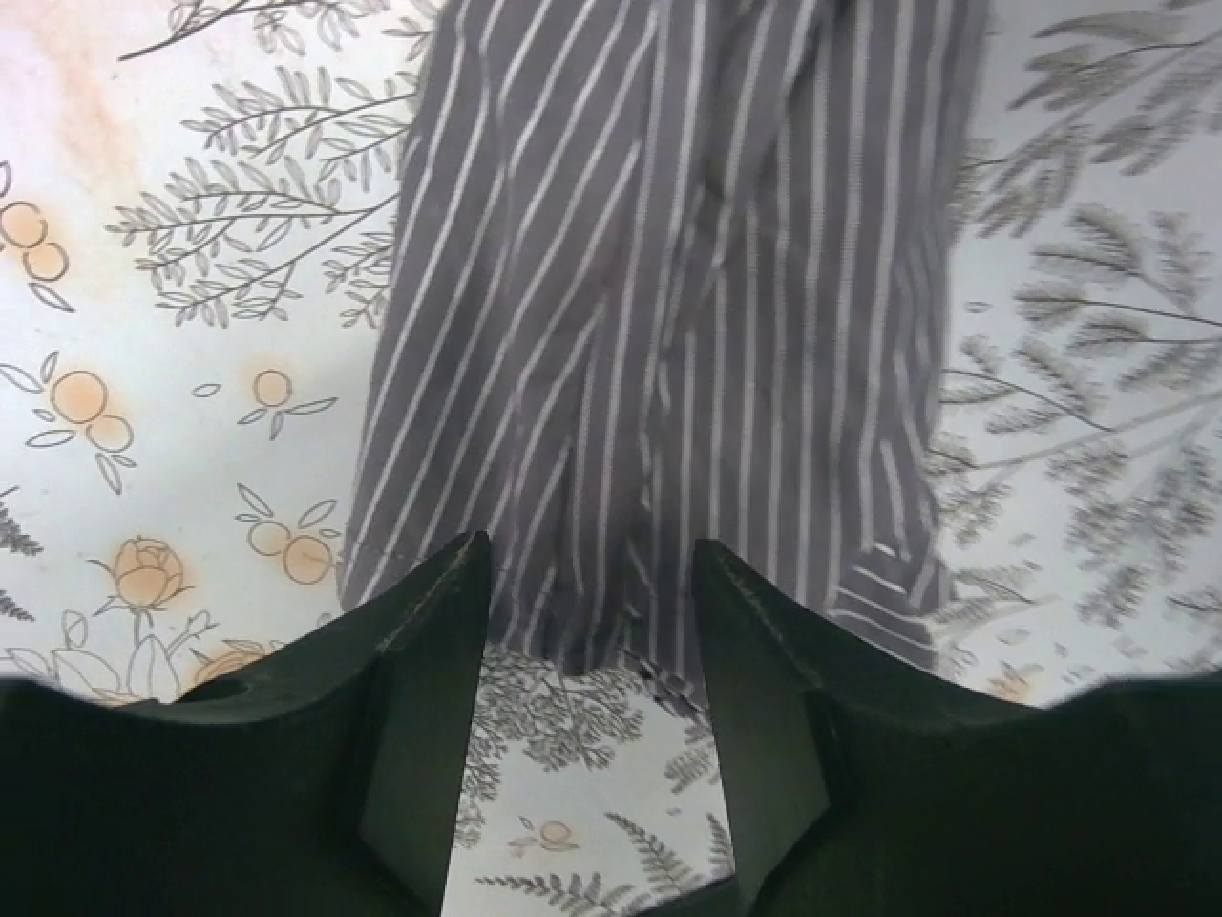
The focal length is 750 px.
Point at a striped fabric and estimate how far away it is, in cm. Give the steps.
Pixel: (663, 335)
Edge pixels: (386, 326), (941, 363)
Apparent size = √((941 − 386)² + (363 − 326)²) = 556 px
Physical size ≈ 11.7 cm
Distance from the camera = focal length × physical size / apparent size = 750 × 11.7 / 556 = 15.8 cm
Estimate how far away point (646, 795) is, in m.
0.204
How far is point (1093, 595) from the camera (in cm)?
18.9
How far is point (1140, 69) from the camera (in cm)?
15.1
